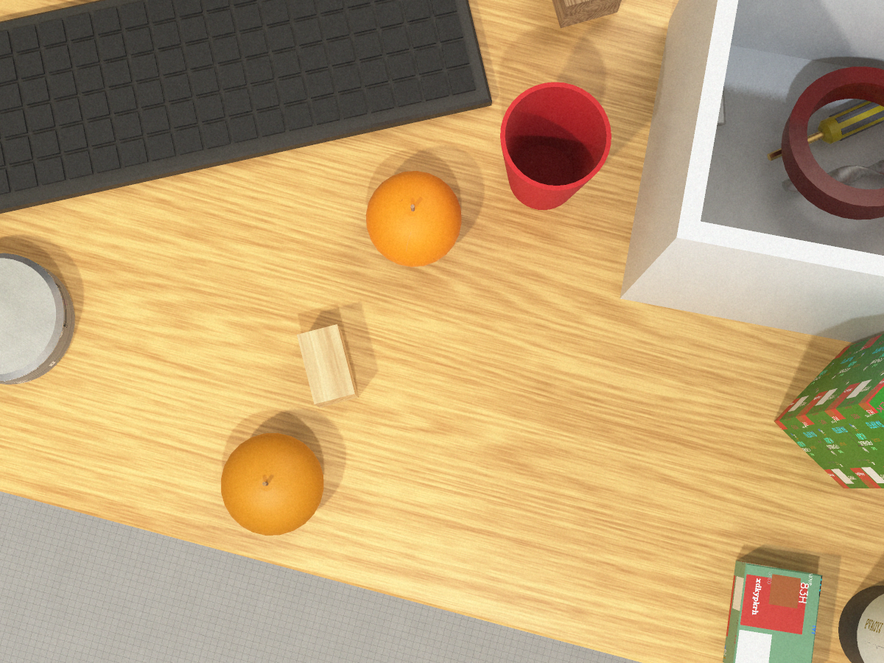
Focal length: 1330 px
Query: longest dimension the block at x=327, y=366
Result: 49 millimeters.
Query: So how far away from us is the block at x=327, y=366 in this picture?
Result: 862 millimeters.
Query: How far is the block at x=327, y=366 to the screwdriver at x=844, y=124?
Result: 385 millimeters.
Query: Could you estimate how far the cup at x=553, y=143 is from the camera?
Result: 906 millimeters.
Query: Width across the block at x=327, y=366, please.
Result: 29 millimeters.
